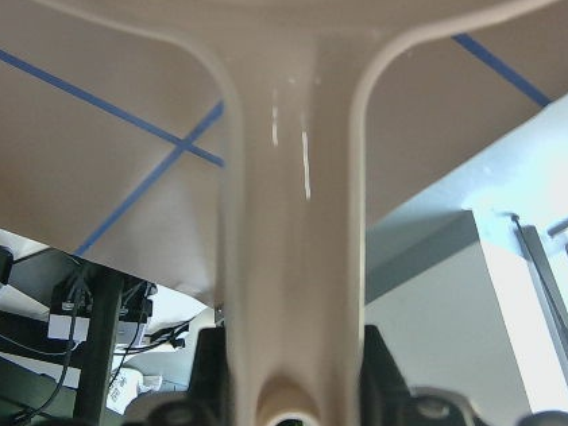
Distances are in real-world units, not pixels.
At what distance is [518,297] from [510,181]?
0.336 m

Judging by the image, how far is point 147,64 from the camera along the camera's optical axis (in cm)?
51.5

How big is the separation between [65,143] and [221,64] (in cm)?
47.6

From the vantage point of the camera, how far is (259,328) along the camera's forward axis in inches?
5.73

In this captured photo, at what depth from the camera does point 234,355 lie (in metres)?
0.146

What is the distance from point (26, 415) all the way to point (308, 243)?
0.729 metres

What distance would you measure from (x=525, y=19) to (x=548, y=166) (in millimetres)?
1430

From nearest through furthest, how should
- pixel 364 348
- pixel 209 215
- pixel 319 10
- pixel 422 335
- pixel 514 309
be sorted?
1. pixel 364 348
2. pixel 319 10
3. pixel 209 215
4. pixel 514 309
5. pixel 422 335

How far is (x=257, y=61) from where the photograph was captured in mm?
148

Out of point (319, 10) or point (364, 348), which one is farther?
point (319, 10)

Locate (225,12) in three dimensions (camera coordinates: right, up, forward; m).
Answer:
(-0.016, 0.054, 0.169)

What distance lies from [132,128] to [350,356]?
0.467 metres

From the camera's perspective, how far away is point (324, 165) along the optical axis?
0.484 ft

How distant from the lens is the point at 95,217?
672mm

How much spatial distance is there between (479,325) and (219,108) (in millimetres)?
1464

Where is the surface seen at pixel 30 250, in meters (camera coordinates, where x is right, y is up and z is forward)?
(-0.339, -0.050, 0.826)

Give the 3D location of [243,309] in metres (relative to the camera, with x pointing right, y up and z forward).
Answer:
(-0.009, -0.022, 0.146)

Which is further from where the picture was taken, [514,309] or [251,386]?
[514,309]

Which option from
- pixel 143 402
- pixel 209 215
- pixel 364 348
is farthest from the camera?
pixel 209 215

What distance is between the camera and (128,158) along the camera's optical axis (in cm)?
60.3

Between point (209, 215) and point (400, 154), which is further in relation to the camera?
point (209, 215)

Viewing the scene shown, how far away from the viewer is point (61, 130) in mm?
568

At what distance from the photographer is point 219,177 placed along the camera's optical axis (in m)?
0.633
